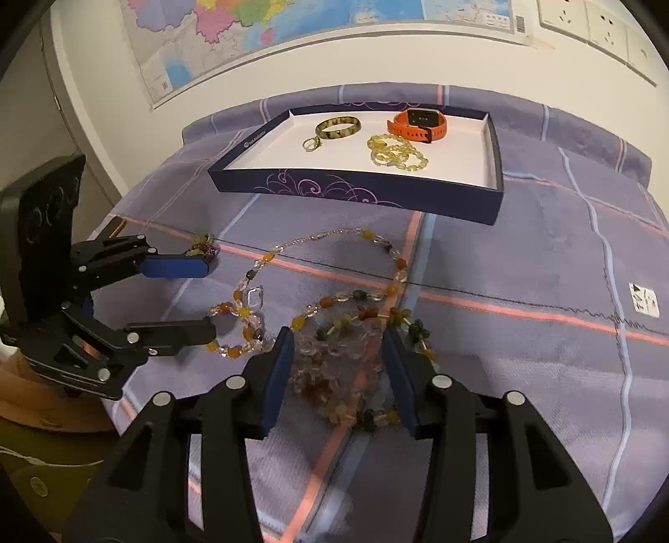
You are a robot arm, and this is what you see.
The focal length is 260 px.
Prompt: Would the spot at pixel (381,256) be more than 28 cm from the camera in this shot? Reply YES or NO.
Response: NO

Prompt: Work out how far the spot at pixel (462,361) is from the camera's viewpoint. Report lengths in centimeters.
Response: Approximately 11.3 cm

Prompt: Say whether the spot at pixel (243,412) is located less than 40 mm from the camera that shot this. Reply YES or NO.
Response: NO

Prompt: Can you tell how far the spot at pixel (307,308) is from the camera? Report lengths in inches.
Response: Approximately 6.0 in

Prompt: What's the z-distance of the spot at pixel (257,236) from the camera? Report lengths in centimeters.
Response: Approximately 20.8 cm

